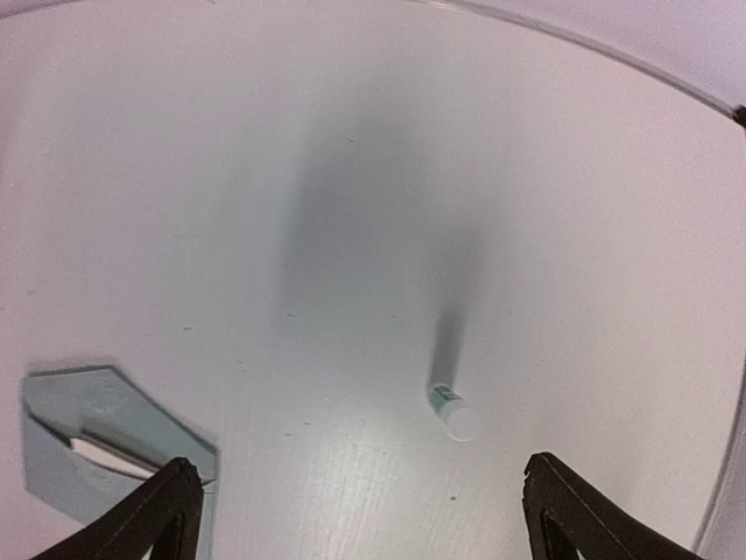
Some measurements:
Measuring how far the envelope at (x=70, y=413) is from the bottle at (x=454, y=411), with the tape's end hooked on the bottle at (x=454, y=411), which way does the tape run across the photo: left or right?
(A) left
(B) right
(A)
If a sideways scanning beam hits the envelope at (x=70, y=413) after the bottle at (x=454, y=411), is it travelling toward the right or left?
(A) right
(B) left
(B)
